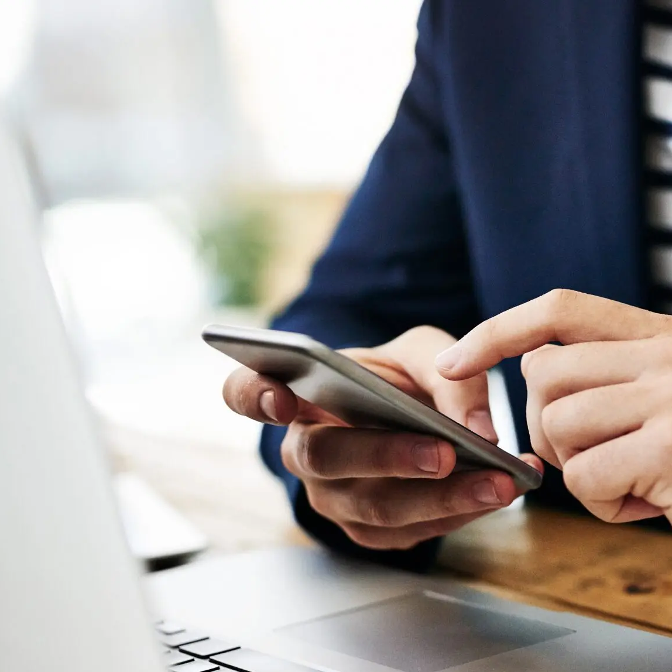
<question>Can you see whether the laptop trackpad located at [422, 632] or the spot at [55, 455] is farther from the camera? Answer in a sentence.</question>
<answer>The laptop trackpad located at [422, 632] is further.</answer>
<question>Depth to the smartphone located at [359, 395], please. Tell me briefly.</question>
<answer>29.3 inches.</answer>
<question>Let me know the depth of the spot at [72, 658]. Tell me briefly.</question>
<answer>Close to 24.1 inches.</answer>
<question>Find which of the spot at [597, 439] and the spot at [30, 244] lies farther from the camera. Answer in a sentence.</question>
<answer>The spot at [597, 439] is the farther one.</answer>
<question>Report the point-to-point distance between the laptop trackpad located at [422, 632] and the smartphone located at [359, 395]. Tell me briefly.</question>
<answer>Close to 4.6 inches.</answer>
